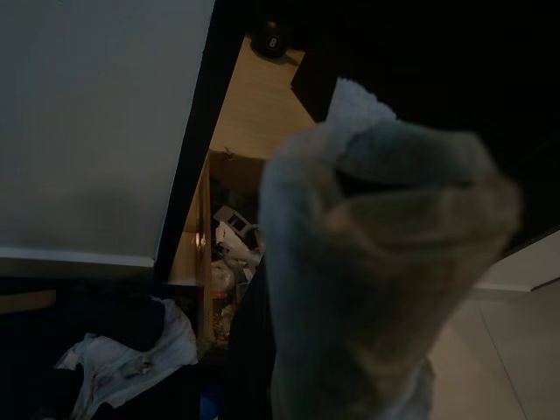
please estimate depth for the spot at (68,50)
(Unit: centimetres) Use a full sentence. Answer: The estimated depth of the spot at (68,50) from the camera is 31.9 cm.
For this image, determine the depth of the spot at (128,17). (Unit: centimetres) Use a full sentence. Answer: The distance from the camera to the spot at (128,17) is 30.1 cm.
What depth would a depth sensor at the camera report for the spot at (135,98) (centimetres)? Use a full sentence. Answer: The camera is separated from the spot at (135,98) by 37.3 cm.
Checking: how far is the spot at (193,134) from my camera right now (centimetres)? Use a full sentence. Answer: The spot at (193,134) appears at a camera distance of 40.5 cm.
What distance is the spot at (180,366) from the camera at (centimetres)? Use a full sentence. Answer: The range from the camera to the spot at (180,366) is 65.8 cm.
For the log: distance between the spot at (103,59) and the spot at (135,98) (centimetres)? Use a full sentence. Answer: The direct distance between the spot at (103,59) and the spot at (135,98) works out to 5.0 cm.
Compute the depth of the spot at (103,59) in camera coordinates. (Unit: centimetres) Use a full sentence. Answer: The estimated depth of the spot at (103,59) from the camera is 33.2 cm.
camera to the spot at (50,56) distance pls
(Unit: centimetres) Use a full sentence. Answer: The photo places the spot at (50,56) at a depth of 32.2 cm.
